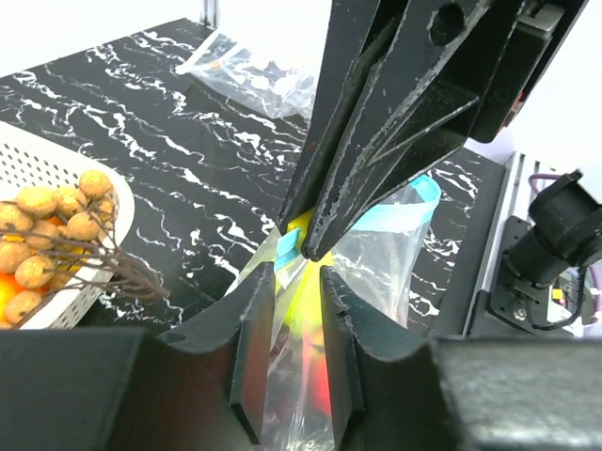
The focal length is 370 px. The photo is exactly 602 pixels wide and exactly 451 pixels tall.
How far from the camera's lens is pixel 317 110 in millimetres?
115

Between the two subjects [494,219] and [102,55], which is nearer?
[494,219]

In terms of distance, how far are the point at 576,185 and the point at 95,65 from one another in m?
0.718

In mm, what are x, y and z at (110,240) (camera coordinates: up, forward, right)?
(-9, 300, -158)

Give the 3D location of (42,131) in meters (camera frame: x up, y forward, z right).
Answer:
(0.132, 0.489, -0.350)

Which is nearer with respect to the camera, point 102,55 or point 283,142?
point 283,142

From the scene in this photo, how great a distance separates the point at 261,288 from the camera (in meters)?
0.116

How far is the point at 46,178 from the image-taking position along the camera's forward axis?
379 mm

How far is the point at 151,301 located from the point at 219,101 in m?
0.380

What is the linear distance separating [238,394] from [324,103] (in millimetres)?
84

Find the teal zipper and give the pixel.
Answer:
[400,214]

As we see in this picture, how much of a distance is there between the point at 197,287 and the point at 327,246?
28.9 cm

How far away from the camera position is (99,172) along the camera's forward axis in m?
0.332

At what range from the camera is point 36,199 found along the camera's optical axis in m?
0.259

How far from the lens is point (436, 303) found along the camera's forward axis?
1.430ft

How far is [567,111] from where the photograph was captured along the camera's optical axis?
0.619 meters

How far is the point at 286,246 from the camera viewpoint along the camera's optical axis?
126mm
